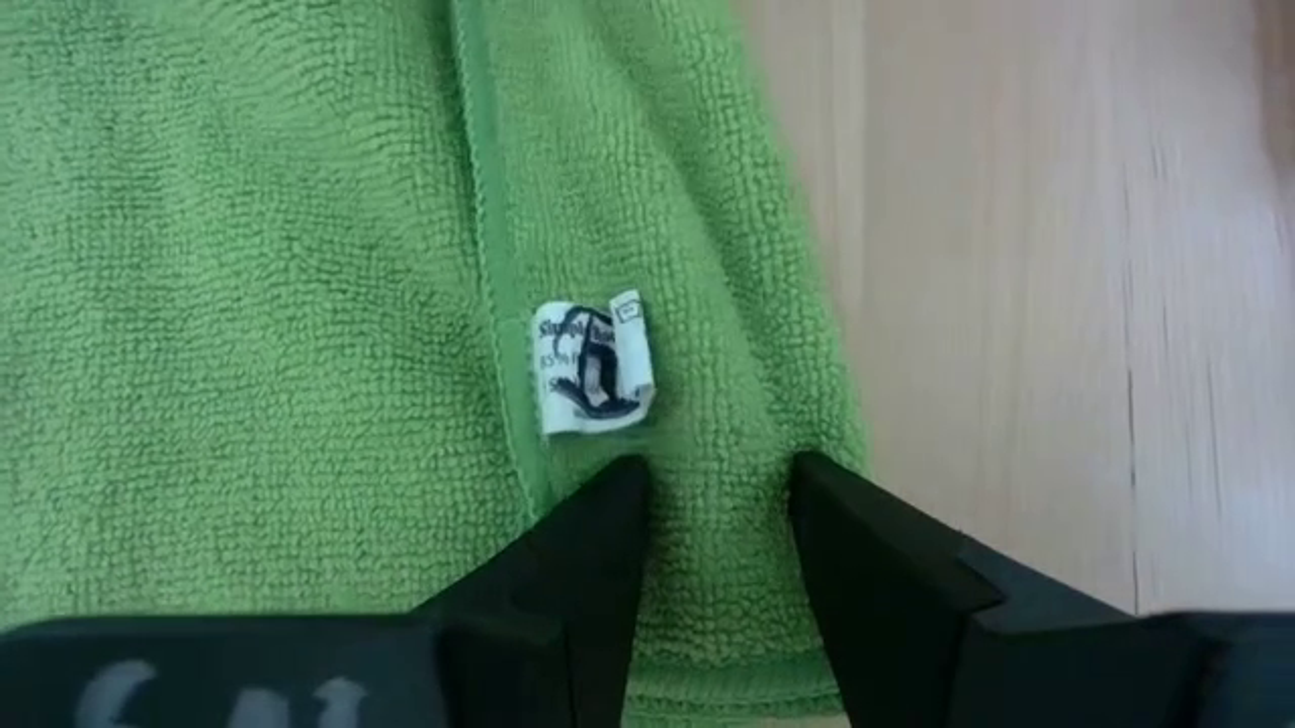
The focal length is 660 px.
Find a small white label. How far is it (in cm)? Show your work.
Position in the image: (591, 367)
Endpoints: (582, 305), (602, 433)
Span in the image = sqrt((602 - 582)**2 + (433 - 305)**2) = 130 px
True span ~ 2.1 cm
Depth = focal length * true span / span in the image = 660 * 2.1 / 130 = 10.7 cm
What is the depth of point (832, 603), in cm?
8.8
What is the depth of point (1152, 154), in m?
0.122
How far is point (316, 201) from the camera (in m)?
0.115
